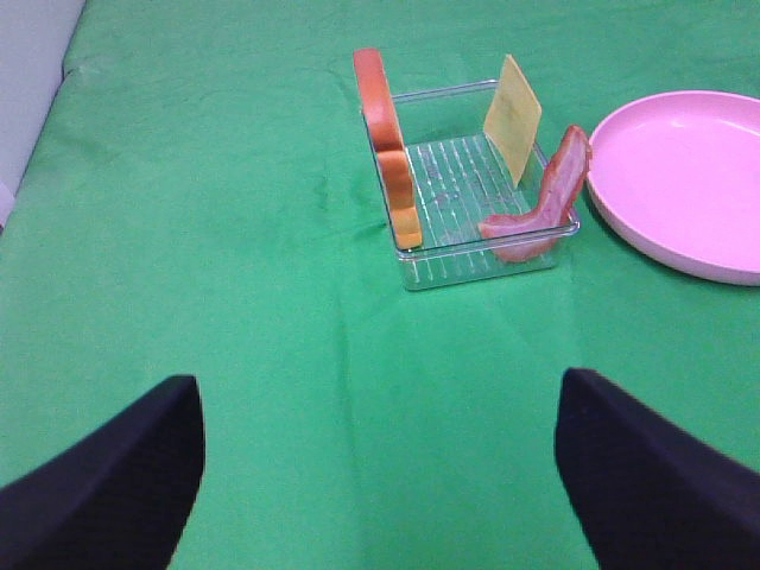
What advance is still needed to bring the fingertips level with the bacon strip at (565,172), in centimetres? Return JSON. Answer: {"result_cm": 32}
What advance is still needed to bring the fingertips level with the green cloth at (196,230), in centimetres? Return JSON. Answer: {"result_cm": 38}
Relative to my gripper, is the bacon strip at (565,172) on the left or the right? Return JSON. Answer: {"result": "right"}
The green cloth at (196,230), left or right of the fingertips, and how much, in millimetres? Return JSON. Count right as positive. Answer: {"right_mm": -151}
